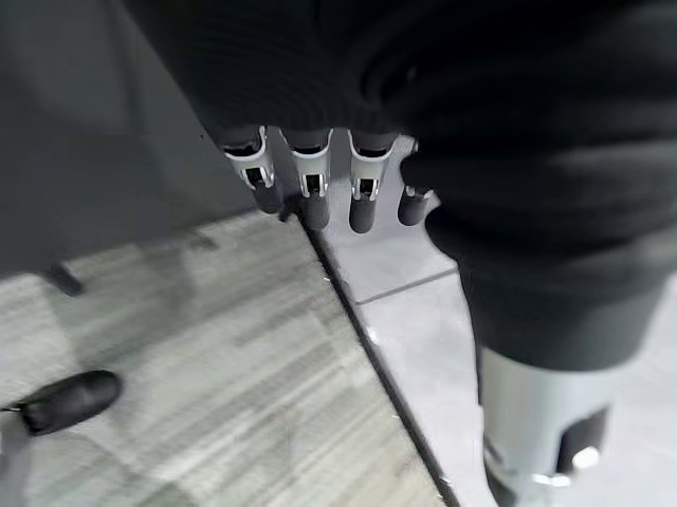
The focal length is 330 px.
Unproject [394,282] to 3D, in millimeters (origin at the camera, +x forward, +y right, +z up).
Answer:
(614, 89, -17)

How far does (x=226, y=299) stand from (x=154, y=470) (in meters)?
0.297

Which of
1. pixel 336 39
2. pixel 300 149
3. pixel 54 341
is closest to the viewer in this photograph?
pixel 336 39

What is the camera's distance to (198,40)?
59 millimetres

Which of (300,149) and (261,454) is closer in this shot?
(300,149)

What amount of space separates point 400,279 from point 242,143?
509 mm

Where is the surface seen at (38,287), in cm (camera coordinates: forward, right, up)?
(49.9, -46.0, -2.2)

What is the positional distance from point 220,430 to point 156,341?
0.194 meters

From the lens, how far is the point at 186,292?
623 millimetres

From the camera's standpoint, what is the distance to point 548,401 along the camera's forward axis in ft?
0.262

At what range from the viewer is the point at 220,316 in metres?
0.643

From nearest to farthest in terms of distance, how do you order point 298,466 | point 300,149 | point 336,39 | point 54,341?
point 336,39 → point 300,149 → point 54,341 → point 298,466

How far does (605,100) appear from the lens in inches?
1.67

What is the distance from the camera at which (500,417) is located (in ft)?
0.308

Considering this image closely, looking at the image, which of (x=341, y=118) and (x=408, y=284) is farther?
(x=408, y=284)

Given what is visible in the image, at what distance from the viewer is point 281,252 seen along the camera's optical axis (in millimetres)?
744

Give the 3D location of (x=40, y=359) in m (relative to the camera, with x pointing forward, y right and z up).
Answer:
(0.481, -0.441, -0.125)

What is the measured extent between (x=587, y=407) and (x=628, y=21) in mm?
78

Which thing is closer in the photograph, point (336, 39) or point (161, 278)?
point (336, 39)

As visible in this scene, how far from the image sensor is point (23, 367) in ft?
1.540

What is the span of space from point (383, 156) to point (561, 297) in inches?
4.06

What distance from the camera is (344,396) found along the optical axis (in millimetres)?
745
